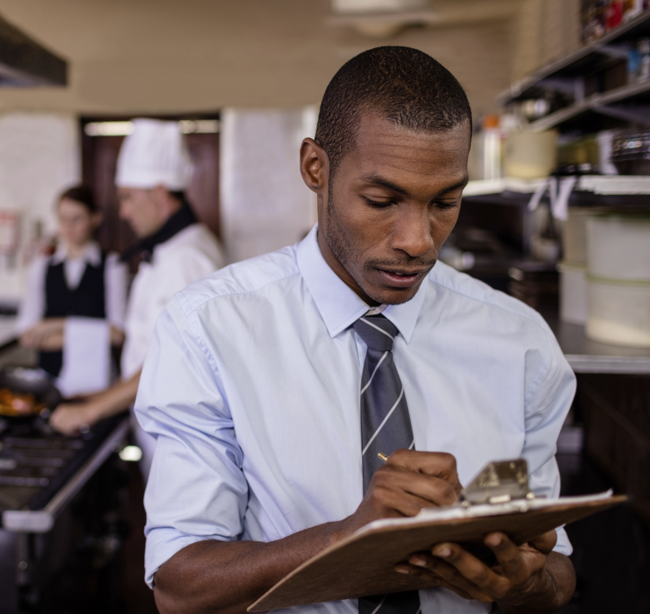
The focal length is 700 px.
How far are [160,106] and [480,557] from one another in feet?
16.2

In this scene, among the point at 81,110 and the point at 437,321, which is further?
the point at 81,110

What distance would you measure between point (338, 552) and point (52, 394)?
2165 mm

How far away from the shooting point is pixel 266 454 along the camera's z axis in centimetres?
107

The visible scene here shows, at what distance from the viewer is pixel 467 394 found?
46.5 inches

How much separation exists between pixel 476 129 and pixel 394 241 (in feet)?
9.70

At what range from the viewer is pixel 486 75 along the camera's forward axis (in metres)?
5.23

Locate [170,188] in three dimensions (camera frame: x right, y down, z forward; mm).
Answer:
(-618, -475, 2793)

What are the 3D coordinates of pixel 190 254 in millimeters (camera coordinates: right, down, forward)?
(-473, -184, 2457)

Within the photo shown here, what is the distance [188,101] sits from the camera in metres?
5.25

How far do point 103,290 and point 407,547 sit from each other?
2949 mm

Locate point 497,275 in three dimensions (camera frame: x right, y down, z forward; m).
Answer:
(0.69, -0.13, 2.77)

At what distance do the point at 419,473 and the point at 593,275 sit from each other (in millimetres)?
1027

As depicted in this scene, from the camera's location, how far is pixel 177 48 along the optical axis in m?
5.25

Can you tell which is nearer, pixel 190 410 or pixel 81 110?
pixel 190 410

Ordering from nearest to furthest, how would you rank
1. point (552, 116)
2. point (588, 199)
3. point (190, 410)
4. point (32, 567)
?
point (190, 410), point (588, 199), point (32, 567), point (552, 116)

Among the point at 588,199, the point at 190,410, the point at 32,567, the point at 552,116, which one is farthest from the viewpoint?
the point at 552,116

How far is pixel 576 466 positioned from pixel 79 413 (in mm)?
1761

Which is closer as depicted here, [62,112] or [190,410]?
[190,410]

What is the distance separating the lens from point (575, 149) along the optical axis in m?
2.32

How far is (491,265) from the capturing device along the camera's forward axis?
2932 mm

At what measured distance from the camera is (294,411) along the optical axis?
109cm

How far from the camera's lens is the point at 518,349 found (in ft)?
3.90
